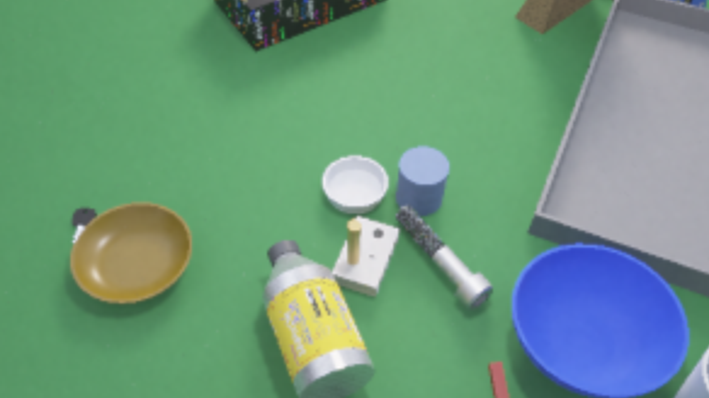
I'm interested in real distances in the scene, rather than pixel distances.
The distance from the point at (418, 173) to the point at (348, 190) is 3.3 in.
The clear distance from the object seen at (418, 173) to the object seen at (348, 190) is 0.4 in.
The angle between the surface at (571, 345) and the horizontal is 0 deg.
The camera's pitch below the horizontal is 52 deg.
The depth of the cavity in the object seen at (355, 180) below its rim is 0.6 in.
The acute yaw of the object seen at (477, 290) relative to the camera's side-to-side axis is 55 deg.
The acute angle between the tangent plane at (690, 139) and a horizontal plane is 0 deg.
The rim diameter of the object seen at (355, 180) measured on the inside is 2.4 in.
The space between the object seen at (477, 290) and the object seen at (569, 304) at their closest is 0.9 in.
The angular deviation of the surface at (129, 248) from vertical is 89 deg.
